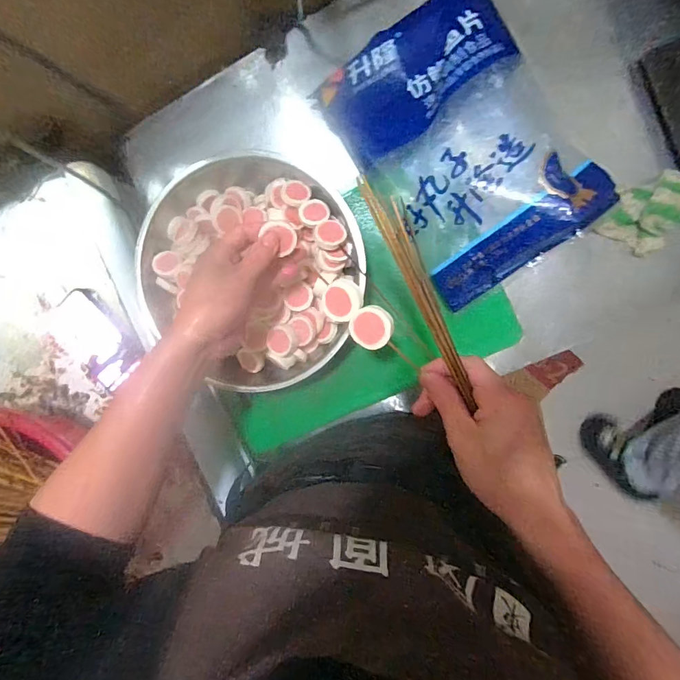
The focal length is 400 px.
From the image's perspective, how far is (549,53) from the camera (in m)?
0.575

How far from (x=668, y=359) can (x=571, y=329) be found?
1068 millimetres

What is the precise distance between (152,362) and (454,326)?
0.410 meters

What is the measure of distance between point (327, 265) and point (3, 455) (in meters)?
0.487

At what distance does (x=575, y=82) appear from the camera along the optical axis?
582mm

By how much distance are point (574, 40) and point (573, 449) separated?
4.767 feet

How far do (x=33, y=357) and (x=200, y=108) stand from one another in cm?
48.2

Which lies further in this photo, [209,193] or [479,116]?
[209,193]

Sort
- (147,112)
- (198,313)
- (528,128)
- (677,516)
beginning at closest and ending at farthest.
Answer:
(198,313)
(528,128)
(147,112)
(677,516)

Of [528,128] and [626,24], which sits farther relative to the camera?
[626,24]

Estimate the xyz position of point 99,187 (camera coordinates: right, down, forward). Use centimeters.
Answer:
(-36.1, -22.6, 56.9)

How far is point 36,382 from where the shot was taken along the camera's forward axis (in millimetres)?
614

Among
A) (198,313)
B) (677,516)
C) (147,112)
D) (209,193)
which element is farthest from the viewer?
(677,516)

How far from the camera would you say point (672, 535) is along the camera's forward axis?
1379mm

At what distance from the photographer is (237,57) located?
1.980ft

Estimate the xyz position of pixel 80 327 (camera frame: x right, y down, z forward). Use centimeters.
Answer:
(-40.1, -1.9, 58.6)

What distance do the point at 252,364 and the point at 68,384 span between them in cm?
31.1

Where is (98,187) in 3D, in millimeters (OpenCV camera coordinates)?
(-361, -226, 567)

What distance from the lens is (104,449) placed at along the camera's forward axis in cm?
33.4

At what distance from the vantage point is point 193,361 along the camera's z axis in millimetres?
373

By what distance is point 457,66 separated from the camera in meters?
0.490

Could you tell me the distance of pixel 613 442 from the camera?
1.306m

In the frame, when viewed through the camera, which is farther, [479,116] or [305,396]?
[305,396]
